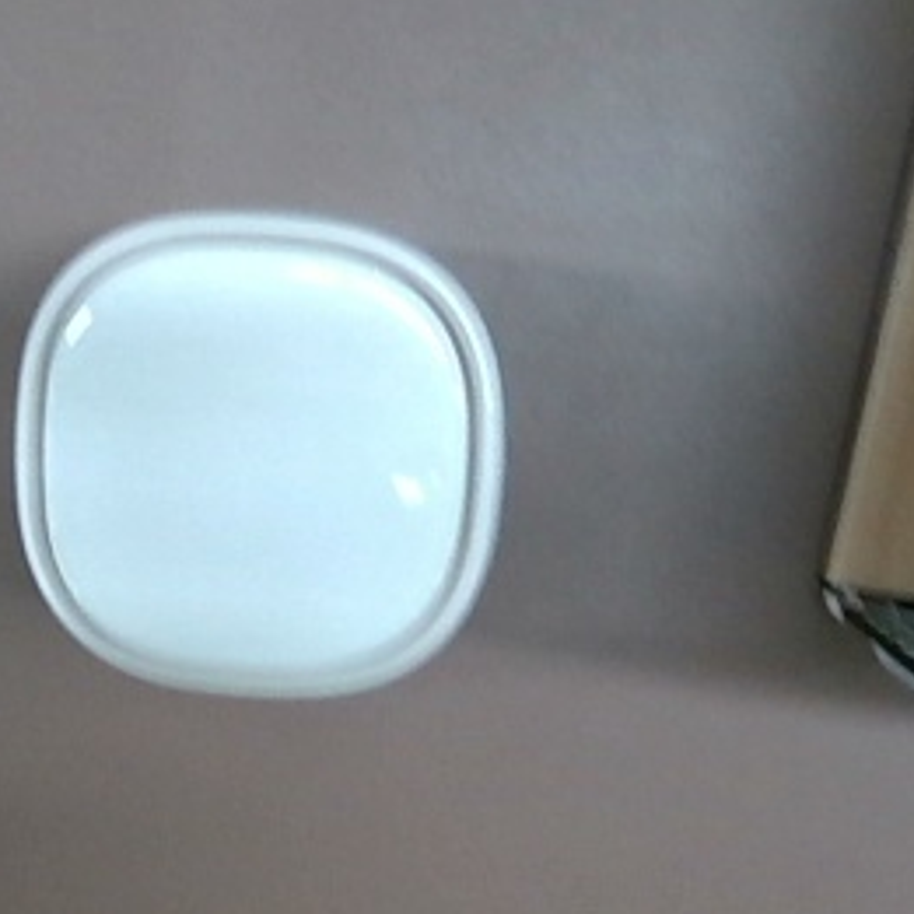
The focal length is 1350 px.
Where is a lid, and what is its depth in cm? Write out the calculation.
Pixel: (260, 393)
Endpoints: (19, 455), (499, 455)
Apparent size = 499 − 19 = 480 px
Actual size ≈ 13.0 cm
Distance = focal length × actual size / apparent size = 1350 × 13.0 / 480 = 36.6 cm
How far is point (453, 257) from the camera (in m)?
0.48
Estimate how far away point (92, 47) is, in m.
0.47
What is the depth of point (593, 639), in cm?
51.0
